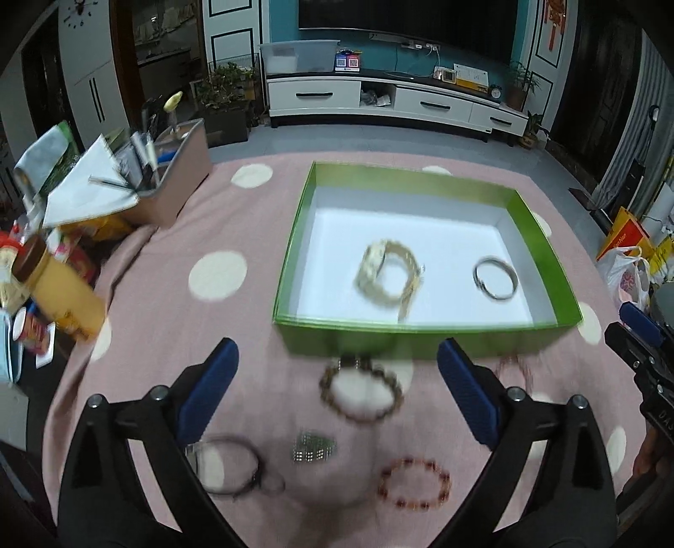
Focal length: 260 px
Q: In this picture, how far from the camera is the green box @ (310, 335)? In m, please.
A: 0.174
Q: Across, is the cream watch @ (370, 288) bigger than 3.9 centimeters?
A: yes
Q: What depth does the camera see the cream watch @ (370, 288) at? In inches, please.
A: 9.6
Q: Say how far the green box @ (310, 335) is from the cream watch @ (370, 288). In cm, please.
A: 9.0
